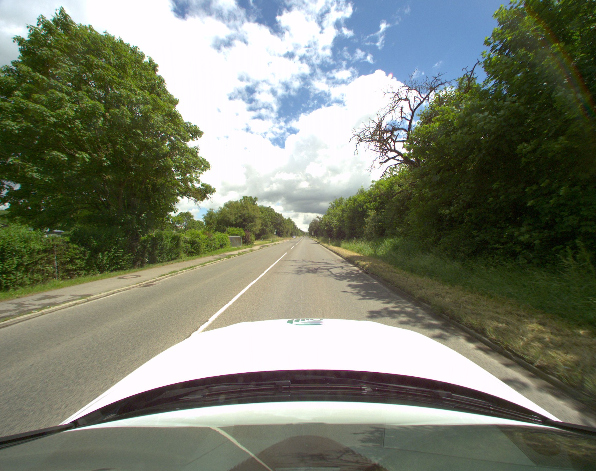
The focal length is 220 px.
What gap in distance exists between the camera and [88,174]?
10099 millimetres

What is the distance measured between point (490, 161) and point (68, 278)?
16609mm

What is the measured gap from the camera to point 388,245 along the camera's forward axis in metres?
14.5

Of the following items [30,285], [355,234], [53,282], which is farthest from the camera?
[355,234]

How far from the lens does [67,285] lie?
309 inches

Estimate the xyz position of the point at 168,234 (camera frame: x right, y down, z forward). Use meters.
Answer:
(-9.58, 0.02, 16.04)

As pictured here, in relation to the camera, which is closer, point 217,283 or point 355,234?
point 217,283

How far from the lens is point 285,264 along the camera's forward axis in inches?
477

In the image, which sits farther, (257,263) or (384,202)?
(384,202)

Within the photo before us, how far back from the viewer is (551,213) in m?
6.19

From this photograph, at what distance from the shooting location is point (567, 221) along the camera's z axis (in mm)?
5579

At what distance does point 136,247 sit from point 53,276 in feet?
13.4

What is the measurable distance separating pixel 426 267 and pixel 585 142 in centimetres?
490

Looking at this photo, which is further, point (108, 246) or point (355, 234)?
point (355, 234)

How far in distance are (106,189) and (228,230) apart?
2178cm

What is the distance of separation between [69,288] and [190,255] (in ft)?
38.2

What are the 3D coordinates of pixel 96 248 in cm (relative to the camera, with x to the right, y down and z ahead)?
(-957, 66, 1040)

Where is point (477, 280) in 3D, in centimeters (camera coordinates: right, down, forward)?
(482, 126, 615)

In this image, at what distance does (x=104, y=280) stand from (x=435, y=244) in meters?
14.4

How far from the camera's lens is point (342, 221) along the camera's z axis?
121 feet

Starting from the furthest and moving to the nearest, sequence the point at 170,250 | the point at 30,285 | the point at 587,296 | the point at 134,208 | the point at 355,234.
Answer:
the point at 355,234 > the point at 170,250 > the point at 134,208 > the point at 30,285 > the point at 587,296

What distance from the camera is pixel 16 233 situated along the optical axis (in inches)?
299

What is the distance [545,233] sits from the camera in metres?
6.48
